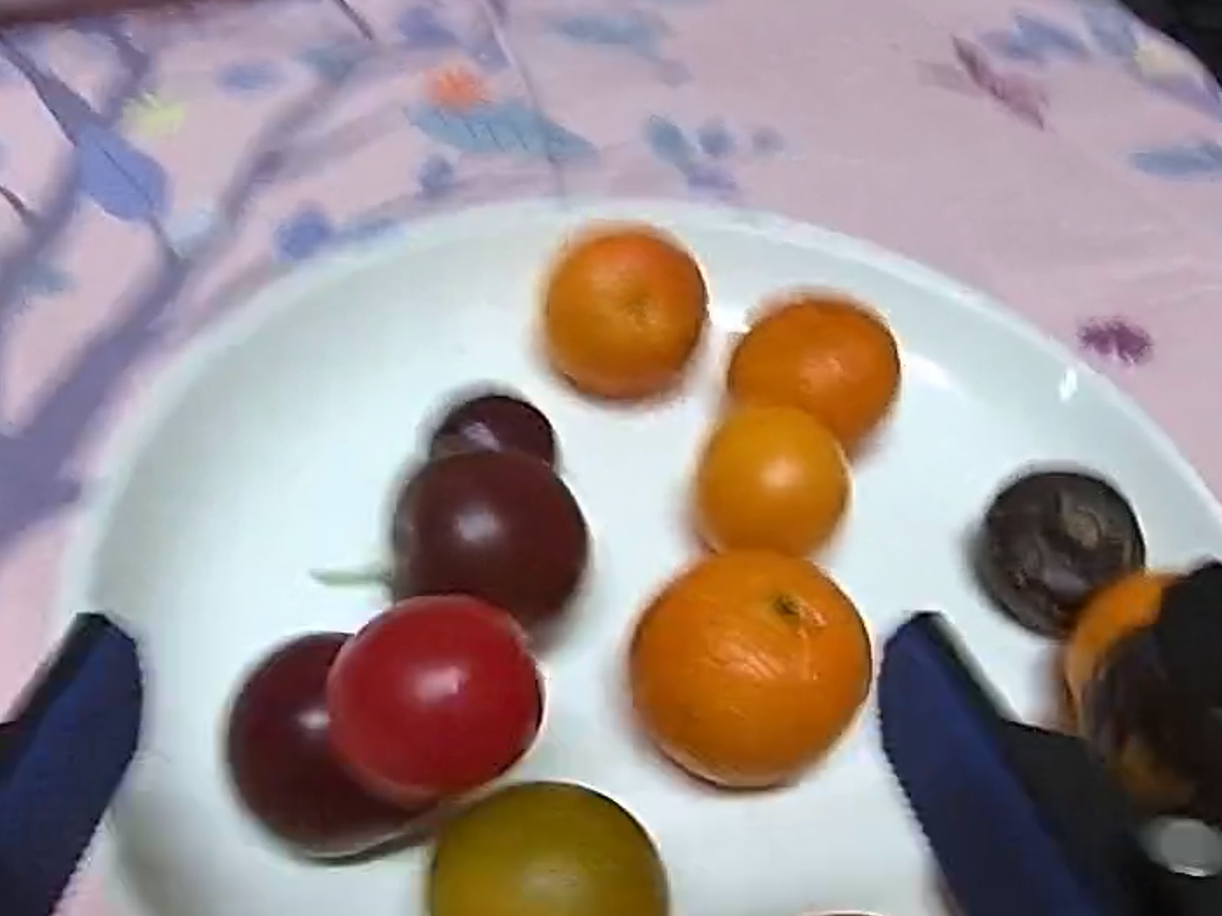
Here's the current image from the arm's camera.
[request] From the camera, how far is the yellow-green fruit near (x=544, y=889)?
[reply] 14.1 cm
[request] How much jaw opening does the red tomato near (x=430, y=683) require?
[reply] 3.2 cm
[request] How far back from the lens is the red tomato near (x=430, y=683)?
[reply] 14.5 cm
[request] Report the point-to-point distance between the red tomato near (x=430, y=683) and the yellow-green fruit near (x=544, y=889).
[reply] 3.5 cm
